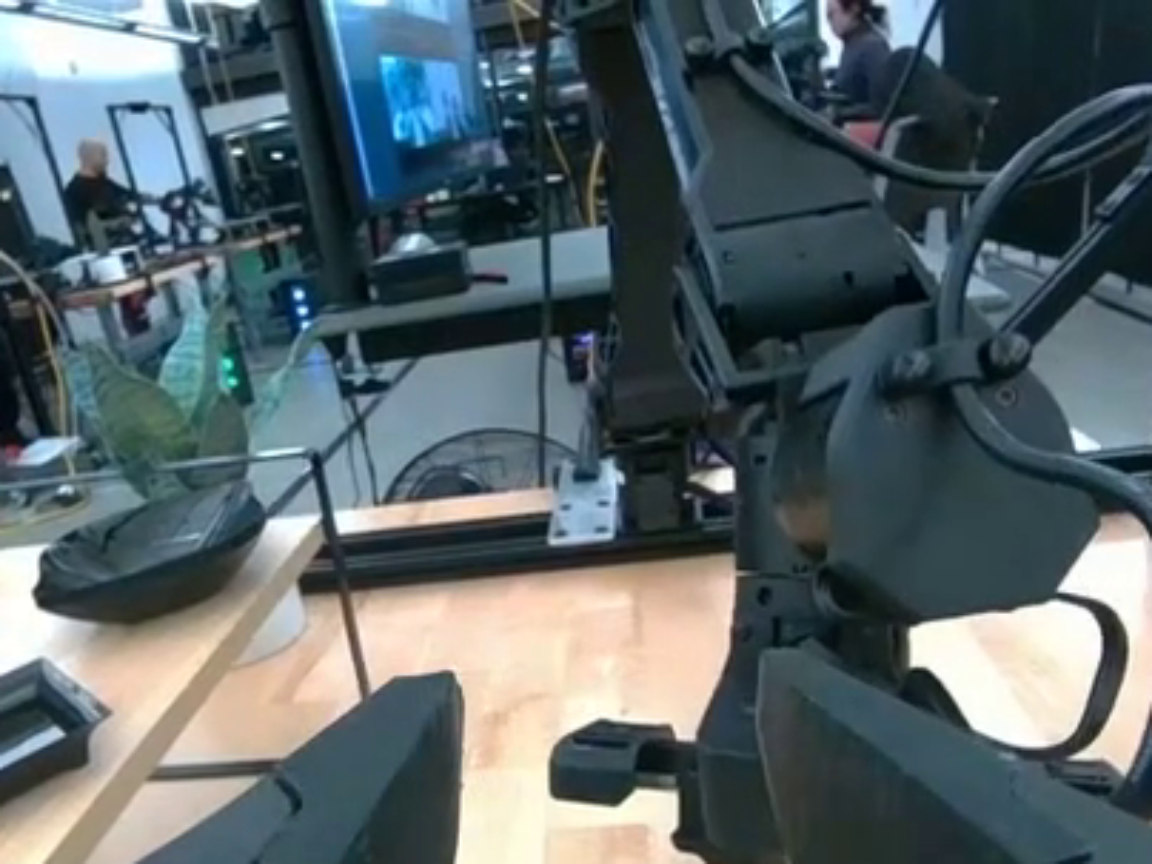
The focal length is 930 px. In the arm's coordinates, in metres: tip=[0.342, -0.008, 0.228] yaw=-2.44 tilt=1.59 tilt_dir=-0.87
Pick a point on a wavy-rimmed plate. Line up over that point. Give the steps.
Wavy-rimmed plate: pixel (146, 548)
Where the gripper would land: below the image
Error right in the image ≈ -0.166 m
Error up in the image ≈ 0.239 m
Image right, in the arm's axes = (cos(yaw), sin(yaw)) = (cos(-2.44), sin(-2.44)) = (-0.764, -0.645)
Image up, in the arm's axes = (-sin(yaw), cos(yaw)) = (0.645, -0.764)
Move = error right × image right + error up × image up = -0.166 × (-0.764, -0.645) + 0.239 × (0.645, -0.764) = (0.281, -0.076) m
Target = tip + move = (0.342, -0.008) + (0.281, -0.076) = (0.623, -0.084) m
Length of the move = √(0.281² + (-0.076)²) = 0.291 m
Lined up before the move (within 0.02 m)? 0.291 ≥ 0.02, so no
